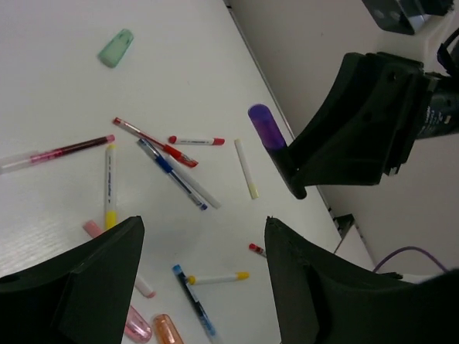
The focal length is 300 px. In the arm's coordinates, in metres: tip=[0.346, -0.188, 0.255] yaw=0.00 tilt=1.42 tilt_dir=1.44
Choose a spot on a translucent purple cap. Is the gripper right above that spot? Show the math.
Translucent purple cap: at (260, 115)
Going straight down, the gripper lands at: (57, 290)
Offset right in the image ≈ 0.056 m
Offset up in the image ≈ 0.101 m
Image right, in the arm's axes = (cos(yaw), sin(yaw)) = (cos(0.00), sin(0.00)) = (1.000, 0.000)
Image up, in the arm's axes = (-sin(yaw), cos(yaw)) = (0.000, 1.000)
Move = offset right × image right + offset up × image up = 0.056 × (1.000, 0.000) + 0.101 × (0.000, 1.000) = (0.056, 0.101) m
Target = tip + move = (0.346, -0.188) + (0.056, 0.101) = (0.402, -0.087) m
Length of the move = √(0.056² + 0.101²) = 0.115 m
Lined up (within 0.02 m)? 0.115 ≥ 0.02, so no
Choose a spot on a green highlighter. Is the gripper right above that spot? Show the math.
Green highlighter: at (113, 53)
Going straight down, the gripper lands at: (57, 290)
Offset right in the image ≈ -0.006 m, after correcting for the viewing angle (in raw pixels, the point is right of the landing spot)
Offset up in the image ≈ 0.335 m
Image right, in the arm's axes = (cos(yaw), sin(yaw)) = (cos(0.00), sin(0.00)) = (1.000, 0.000)
Image up, in the arm's axes = (-sin(yaw), cos(yaw)) = (0.000, 1.000)
Move = offset right × image right + offset up × image up = -0.006 × (1.000, 0.000) + 0.335 × (0.000, 1.000) = (-0.006, 0.335) m
Target = tip + move = (0.346, -0.188) + (-0.006, 0.335) = (0.340, 0.147) m
Length of the move = √((-0.006)² + 0.335²) = 0.335 m
Lined up (within 0.02 m)? 0.335 ≥ 0.02, so no
